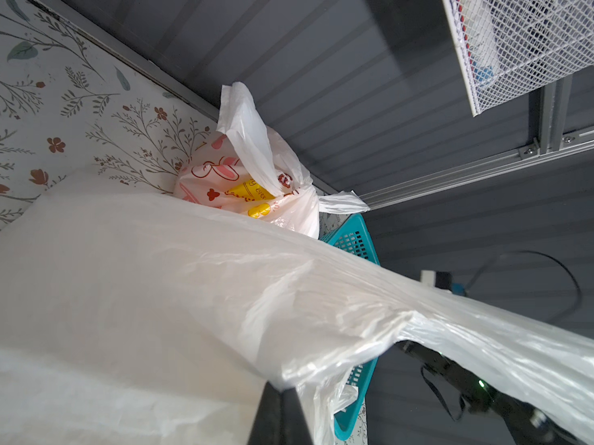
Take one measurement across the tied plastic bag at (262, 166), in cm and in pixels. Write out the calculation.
Real size ≈ 25.6 cm
Opposite edges: (211, 141), (353, 213)
Apparent size = √((353 − 211)² + (213 − 141)²) = 159 px
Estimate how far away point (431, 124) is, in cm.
54.0
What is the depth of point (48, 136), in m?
0.292
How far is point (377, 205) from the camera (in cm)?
82.3
